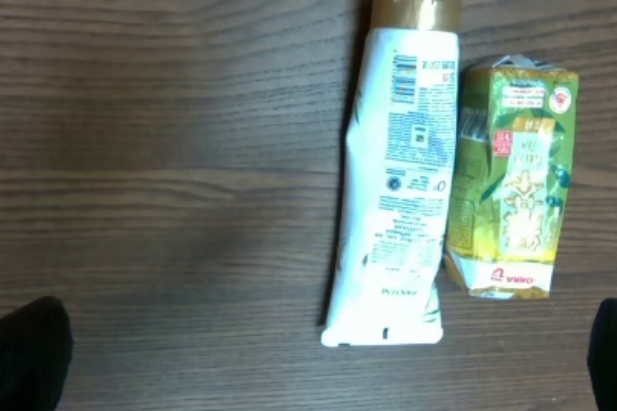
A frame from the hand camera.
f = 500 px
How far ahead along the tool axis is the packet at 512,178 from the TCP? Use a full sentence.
To be level with the packet at 512,178, the gripper must still advance 15.7 cm.
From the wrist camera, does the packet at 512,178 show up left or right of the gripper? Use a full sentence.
To grasp the packet at 512,178, the jaws have to slide right.
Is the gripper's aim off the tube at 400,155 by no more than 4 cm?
nope
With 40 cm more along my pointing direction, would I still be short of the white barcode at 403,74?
nope
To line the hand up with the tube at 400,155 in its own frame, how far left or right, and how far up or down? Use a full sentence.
The alignment correction needed for the tube at 400,155 in the gripper frame is 4.3 cm right and 4.9 cm down.
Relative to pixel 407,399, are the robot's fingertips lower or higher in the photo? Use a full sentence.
In the photo, the robot's fingertips appear higher than pixel 407,399.
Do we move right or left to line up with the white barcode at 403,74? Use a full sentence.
The lateral correction needed for the white barcode at 403,74 is to the right.
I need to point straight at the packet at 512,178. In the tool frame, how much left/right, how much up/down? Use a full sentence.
Aligning the claw with the packet at 512,178 in the end effector's frame takes 10.0 cm right and 5.5 cm down.
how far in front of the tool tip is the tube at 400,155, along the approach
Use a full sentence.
For the fingertips to be even with the tube at 400,155, the arm must advance 17.0 cm.
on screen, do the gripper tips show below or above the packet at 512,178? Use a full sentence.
The gripper tips appear below the packet at 512,178 in the camera image.
